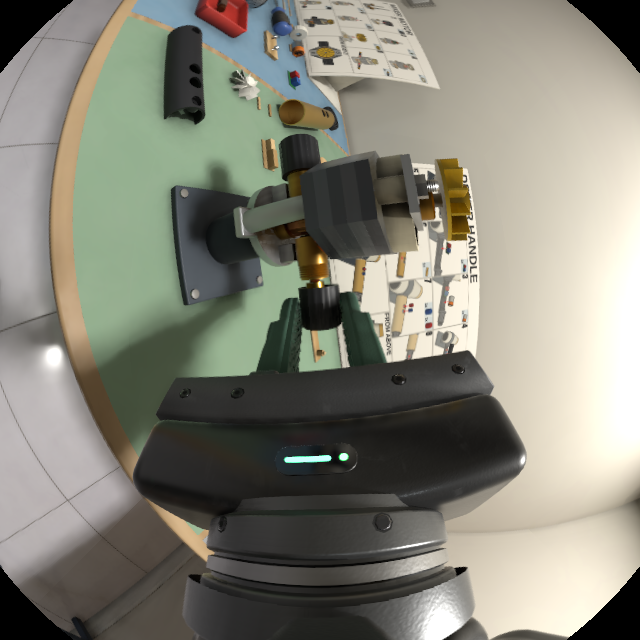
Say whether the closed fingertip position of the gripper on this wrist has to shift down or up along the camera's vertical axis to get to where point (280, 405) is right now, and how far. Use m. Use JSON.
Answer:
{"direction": "down", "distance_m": 0.033}

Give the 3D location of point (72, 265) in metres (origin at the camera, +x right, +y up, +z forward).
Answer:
(-0.137, 0.030, 0.082)

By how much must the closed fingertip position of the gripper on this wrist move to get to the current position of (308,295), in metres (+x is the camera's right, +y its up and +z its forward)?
(-0.007, 0.007, -0.015)

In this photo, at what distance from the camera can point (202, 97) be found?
4.76 inches

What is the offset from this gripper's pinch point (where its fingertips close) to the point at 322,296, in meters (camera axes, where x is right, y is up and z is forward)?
(0.001, 0.006, -0.016)

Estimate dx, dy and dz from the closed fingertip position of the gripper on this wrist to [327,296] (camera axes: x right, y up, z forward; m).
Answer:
(0.004, 0.006, -0.016)

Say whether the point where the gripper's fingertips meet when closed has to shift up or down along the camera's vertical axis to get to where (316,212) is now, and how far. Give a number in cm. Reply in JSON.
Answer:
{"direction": "up", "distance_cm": 4.1}

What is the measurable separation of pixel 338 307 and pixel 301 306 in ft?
0.08

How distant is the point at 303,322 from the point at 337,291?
0.098ft

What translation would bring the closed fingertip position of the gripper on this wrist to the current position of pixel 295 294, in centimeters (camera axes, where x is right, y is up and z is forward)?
(-3.1, 2.3, 13.6)

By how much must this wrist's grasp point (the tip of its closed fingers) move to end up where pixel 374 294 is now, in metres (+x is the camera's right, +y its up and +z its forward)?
(0.091, 0.035, 0.238)

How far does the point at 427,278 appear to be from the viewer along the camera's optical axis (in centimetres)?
40.2

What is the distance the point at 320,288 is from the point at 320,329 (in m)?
0.03

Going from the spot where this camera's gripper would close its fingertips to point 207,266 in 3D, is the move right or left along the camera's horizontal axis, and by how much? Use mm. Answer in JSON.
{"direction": "left", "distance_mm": 86}

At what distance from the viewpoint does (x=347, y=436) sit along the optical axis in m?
0.06

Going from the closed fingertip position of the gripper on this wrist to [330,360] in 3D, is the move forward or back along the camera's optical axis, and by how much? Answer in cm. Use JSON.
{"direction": "forward", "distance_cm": 23.2}

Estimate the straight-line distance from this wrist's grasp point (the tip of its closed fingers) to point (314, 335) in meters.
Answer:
0.18

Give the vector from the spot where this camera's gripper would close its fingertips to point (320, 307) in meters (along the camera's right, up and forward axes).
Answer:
(0.000, -0.001, -0.015)

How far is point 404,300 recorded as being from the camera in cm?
40.9

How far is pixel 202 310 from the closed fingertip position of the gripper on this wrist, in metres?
0.09
